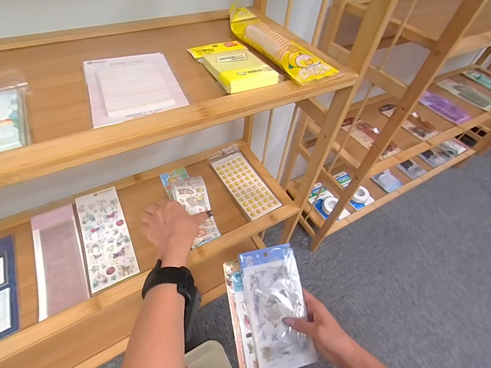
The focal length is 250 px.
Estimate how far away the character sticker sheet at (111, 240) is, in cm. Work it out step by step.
Opposite edges: (90, 193), (116, 284)
Real size ~ 16.3 cm
Size in pixels = sqrt((116 - 90)**2 + (284 - 193)**2) = 95 px
Depth = focal length * real size / size in pixels = 250 * 16.3 / 95 = 42.9 cm
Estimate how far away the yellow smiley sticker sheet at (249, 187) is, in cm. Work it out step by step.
Opposite edges: (222, 150), (266, 214)
Real size ~ 16.4 cm
Size in pixels = sqrt((266 - 222)**2 + (214 - 150)**2) = 78 px
Depth = focal length * real size / size in pixels = 250 * 16.4 / 78 = 52.6 cm
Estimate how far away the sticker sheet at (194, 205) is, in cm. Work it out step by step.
Opposite edges: (185, 179), (206, 243)
Real size ~ 12.8 cm
Size in pixels = sqrt((206 - 185)**2 + (243 - 179)**2) = 67 px
Depth = focal length * real size / size in pixels = 250 * 12.8 / 67 = 47.8 cm
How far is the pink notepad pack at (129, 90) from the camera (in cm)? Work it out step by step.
Opposite edges: (90, 111), (185, 95)
Real size ~ 9.3 cm
Size in pixels = sqrt((185 - 90)**2 + (111 - 95)**2) = 96 px
Depth = focal length * real size / size in pixels = 250 * 9.3 / 96 = 24.2 cm
